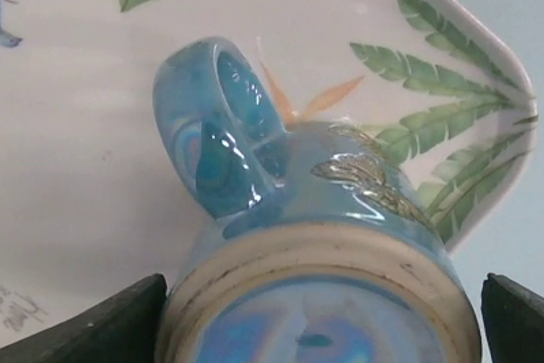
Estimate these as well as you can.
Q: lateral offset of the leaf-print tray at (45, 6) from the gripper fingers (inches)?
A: 4.4 inches left
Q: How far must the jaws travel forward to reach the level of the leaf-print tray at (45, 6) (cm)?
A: 11.7 centimeters
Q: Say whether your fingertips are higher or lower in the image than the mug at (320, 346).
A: higher
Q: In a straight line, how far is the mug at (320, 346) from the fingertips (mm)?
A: 31 millimeters
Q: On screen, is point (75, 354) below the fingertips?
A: yes
